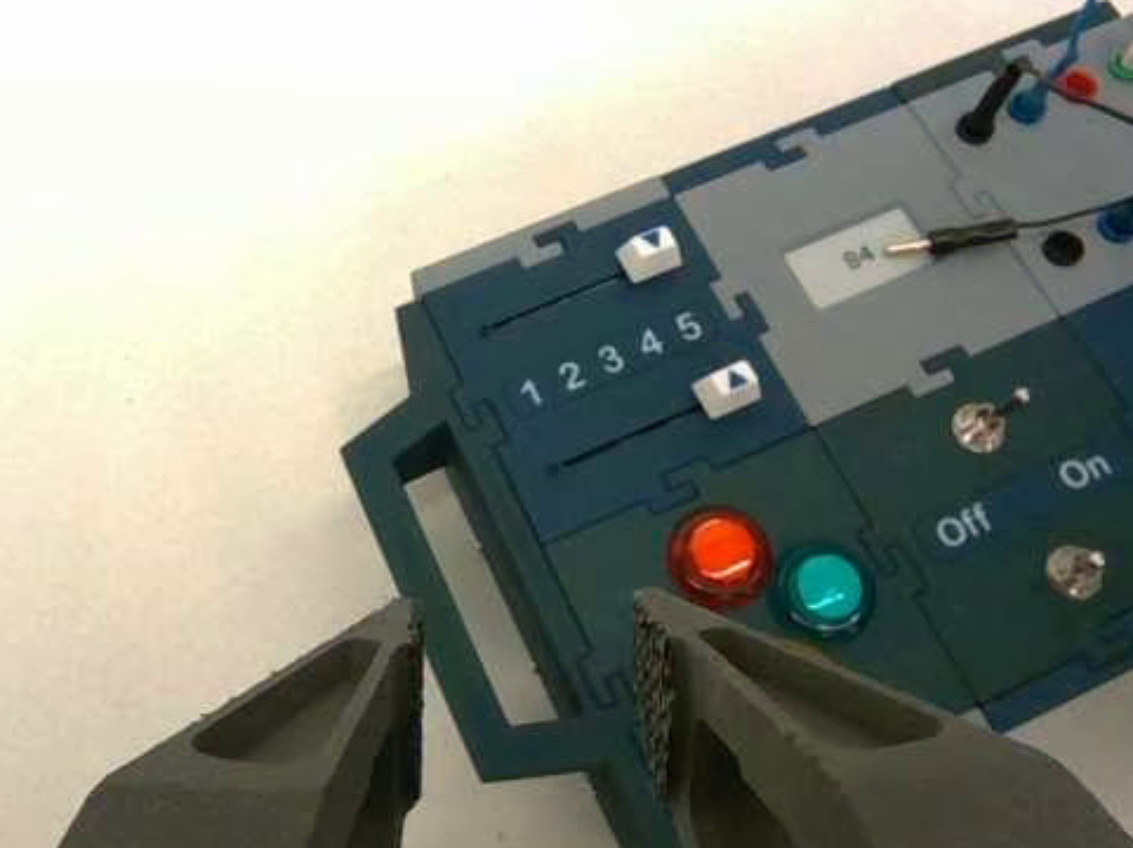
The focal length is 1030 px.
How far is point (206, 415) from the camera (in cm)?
44.4
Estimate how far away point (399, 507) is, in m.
0.334
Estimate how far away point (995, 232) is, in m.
0.354
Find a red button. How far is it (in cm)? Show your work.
Position in the image: (717, 554)
Endpoints: (670, 558), (771, 558)
Size in pixels = 771 − 670 = 101 px
Real size ≈ 3.2 cm
Depth = focal length × real size ÷ size in pixels = 1030 × 3.2 ÷ 101 = 32.6 cm
